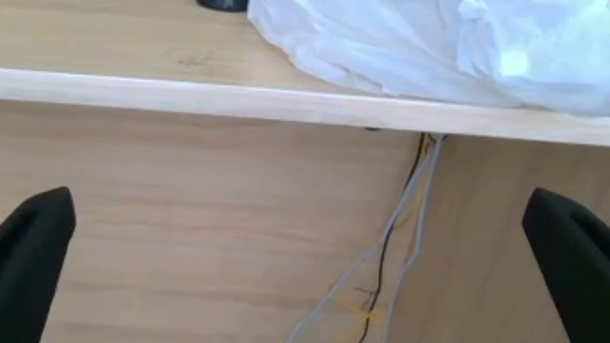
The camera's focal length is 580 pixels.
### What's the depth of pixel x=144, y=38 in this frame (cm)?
Pixel x=144, y=38 has a depth from the camera of 40.2 centimeters.

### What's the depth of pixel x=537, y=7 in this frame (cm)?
Pixel x=537, y=7 has a depth from the camera of 24.8 centimeters.

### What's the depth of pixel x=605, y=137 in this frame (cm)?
Pixel x=605, y=137 has a depth from the camera of 37.4 centimeters.

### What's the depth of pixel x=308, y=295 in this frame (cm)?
Pixel x=308, y=295 has a depth from the camera of 103.5 centimeters.

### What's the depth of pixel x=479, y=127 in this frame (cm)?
Pixel x=479, y=127 has a depth from the camera of 35.2 centimeters.

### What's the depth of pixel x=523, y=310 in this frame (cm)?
Pixel x=523, y=310 has a depth from the camera of 60.4 centimeters.

